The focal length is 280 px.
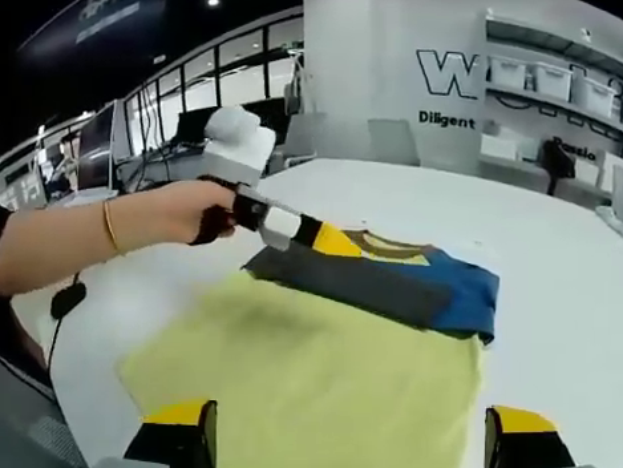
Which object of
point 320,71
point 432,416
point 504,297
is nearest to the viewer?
point 432,416

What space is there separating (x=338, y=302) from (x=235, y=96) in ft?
13.835

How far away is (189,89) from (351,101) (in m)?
3.305

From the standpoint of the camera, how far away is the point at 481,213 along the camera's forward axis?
1.896 feet

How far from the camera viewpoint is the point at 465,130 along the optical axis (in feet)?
7.090

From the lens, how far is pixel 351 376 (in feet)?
0.768

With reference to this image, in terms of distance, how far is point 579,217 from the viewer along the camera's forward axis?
57.8 centimetres

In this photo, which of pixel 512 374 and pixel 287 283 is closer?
pixel 512 374

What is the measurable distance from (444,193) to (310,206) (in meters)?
0.372

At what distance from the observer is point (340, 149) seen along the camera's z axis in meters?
2.639

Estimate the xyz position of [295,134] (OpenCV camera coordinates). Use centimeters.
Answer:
(-14.7, -83.6, 226.2)

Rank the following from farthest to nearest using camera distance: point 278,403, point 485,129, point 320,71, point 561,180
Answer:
point 320,71 > point 485,129 > point 561,180 > point 278,403

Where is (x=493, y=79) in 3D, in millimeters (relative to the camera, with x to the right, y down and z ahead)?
(1198, -1163, 1448)

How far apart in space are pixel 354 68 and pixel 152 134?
4.666 meters

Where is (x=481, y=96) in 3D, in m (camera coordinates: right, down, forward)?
(1.099, -1.003, 1.500)

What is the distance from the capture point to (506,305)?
294mm

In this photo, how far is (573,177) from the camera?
1.307 m

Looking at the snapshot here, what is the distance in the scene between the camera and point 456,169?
7.614ft

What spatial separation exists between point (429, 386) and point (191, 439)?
0.717 ft

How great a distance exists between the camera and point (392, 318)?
0.983 feet

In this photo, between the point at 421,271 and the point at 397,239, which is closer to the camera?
the point at 421,271

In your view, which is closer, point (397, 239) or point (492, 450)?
point (492, 450)

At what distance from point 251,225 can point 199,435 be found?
0.737 ft
